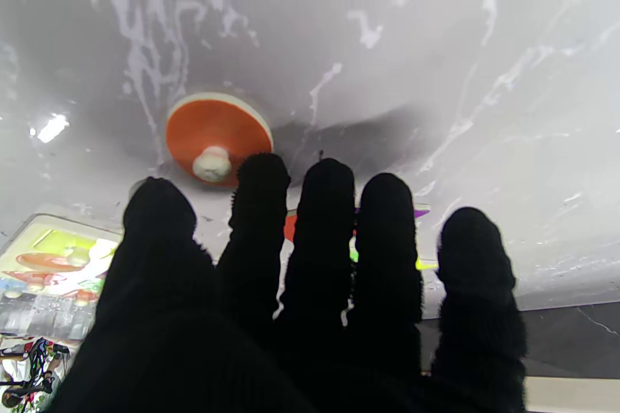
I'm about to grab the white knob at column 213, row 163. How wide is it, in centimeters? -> About 1.5 centimeters.
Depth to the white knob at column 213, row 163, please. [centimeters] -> About 11.1 centimeters.
